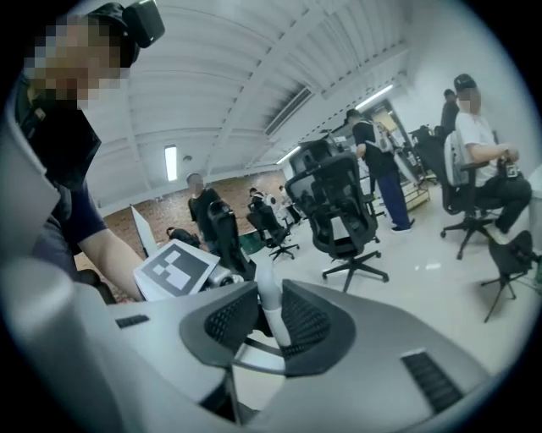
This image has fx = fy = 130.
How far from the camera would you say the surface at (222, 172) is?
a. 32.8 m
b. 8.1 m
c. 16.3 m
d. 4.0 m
d.
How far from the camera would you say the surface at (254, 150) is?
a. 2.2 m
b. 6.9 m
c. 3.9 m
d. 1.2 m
c.
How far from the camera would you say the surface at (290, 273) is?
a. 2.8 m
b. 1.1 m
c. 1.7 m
c.
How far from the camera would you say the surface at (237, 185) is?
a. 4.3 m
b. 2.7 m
a.
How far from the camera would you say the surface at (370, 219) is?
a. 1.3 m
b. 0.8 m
b.
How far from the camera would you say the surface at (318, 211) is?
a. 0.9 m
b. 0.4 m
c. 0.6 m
a.
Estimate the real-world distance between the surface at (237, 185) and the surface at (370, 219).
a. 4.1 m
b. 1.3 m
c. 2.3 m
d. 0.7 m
a.
